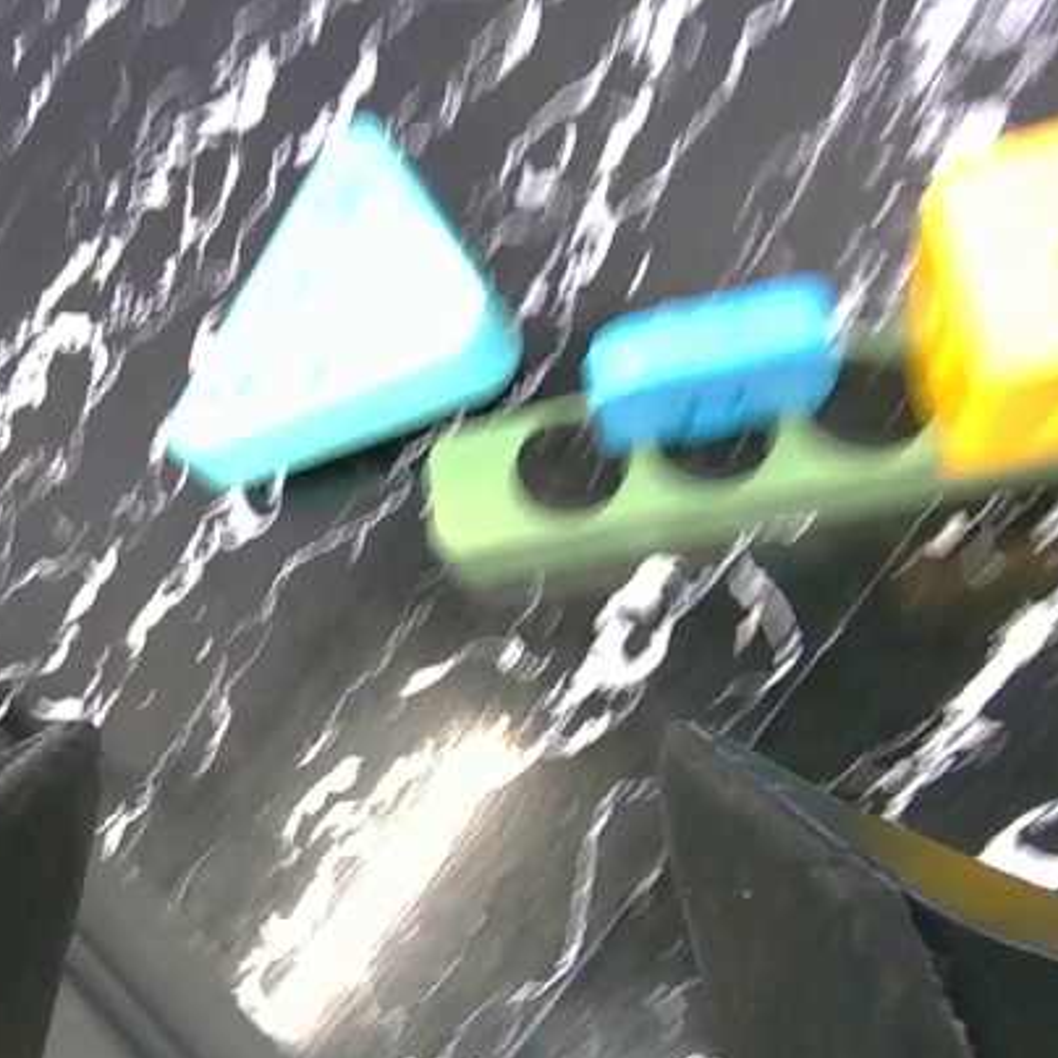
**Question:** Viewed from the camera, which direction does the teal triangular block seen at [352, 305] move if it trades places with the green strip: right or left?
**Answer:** right

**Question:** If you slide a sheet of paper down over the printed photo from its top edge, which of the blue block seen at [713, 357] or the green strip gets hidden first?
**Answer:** the blue block

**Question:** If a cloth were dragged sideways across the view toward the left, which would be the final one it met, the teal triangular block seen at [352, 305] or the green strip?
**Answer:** the teal triangular block

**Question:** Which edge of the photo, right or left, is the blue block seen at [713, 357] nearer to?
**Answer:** right

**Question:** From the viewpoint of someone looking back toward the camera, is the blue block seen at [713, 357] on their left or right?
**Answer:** left

